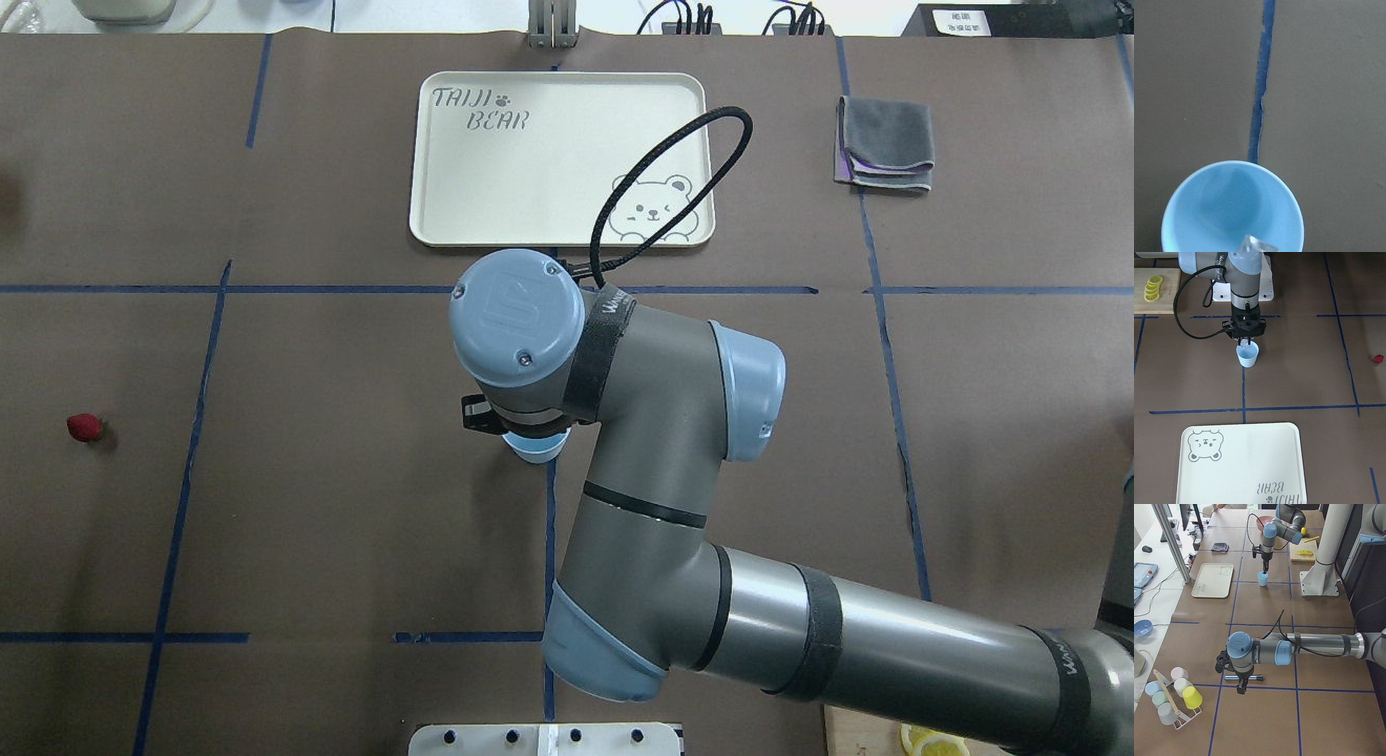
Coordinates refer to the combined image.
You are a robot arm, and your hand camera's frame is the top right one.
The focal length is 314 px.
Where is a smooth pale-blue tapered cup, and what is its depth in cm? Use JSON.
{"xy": [1215, 217], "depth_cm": 24.7}
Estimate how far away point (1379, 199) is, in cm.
25.6
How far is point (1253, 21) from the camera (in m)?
0.26
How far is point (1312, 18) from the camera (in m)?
0.27
